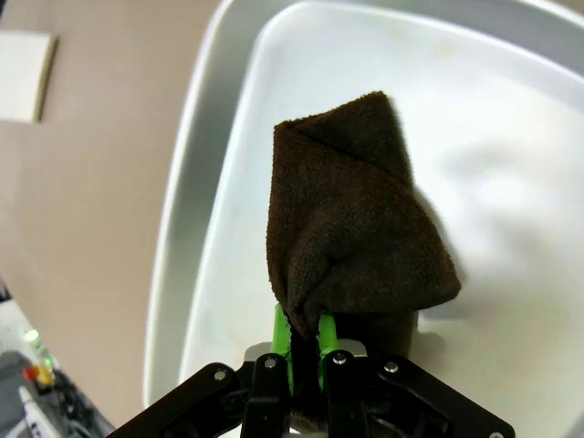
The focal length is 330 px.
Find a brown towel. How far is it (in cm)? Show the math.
Pixel: (356, 248)
Edges: (268, 267), (421, 208)
Apparent span = √((421 - 268)² + (267 - 208)²) = 164 px
Actual span ≈ 6.4 cm
Distance = focal length · actual span / apparent span = 330 · 6.4 / 164 = 12.9 cm
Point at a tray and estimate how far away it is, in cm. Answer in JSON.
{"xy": [481, 78], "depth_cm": 12.1}
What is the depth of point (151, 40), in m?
0.20
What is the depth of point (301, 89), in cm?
15.8
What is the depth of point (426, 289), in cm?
12.1
